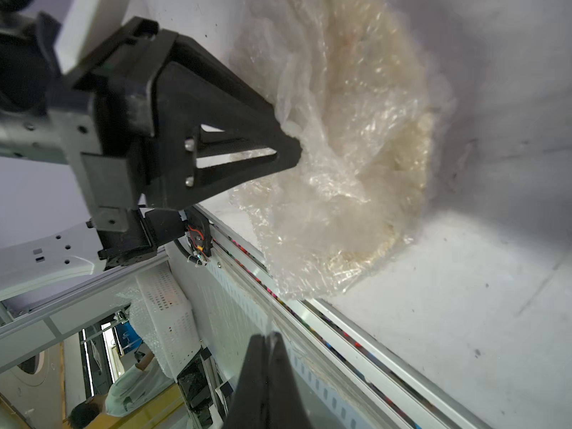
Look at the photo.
Q: At what distance from the camera does point [334, 148] appear (millimetres)? No need to be exact. Write numbers in words.
A: one hundred fifteen millimetres
Q: Point [53, 35] is how far from point [434, 144] (millimetres)? No need to be exact. Write numbers in words.
A: one hundred sixty-six millimetres
Q: does point [63, 321] sit closer to the lens than point [53, 35] does
A: nope
Q: How far is point [63, 321] located from point [88, 169] (millimetres)? No need to be exact. Write numbers in words.
A: seven hundred ninety-nine millimetres
Q: Next: point [434, 144] or point [88, 169], which is closer to the camera?
A: point [88, 169]
Q: between point [487, 190] and point [208, 280] which is further from camera
A: point [208, 280]
